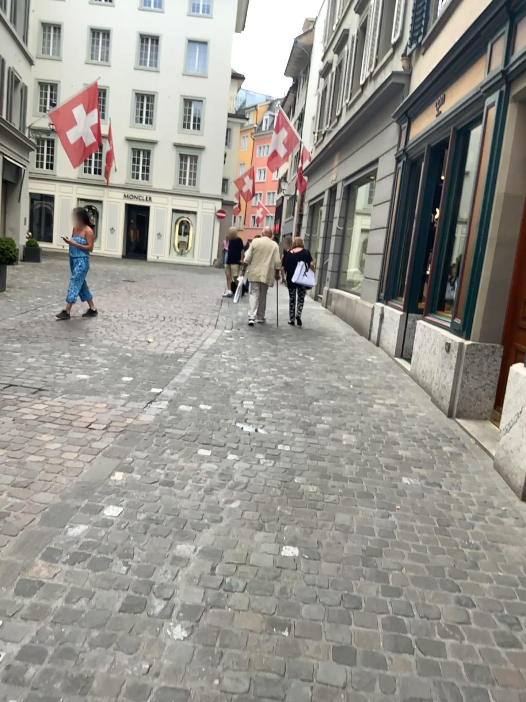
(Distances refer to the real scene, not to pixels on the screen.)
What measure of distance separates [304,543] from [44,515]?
1238mm

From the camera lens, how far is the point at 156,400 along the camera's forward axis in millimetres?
4793

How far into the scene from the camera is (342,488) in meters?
3.47

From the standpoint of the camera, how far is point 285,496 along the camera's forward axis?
3.30 m

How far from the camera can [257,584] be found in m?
2.41

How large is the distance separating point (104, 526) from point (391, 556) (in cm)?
135

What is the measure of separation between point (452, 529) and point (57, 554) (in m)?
1.96

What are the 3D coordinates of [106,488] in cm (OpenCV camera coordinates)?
(-83, 77, 312)

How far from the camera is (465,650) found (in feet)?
6.98

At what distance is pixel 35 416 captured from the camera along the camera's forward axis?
13.4 ft

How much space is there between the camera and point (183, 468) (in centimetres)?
353

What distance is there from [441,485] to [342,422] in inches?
49.1

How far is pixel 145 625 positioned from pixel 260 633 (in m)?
0.41

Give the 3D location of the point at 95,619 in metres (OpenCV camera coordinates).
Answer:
(-0.59, 0.99, 2.10)

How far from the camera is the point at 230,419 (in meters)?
4.57

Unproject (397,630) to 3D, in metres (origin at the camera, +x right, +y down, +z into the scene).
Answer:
(0.51, 1.07, 2.19)

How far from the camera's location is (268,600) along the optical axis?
2311 millimetres
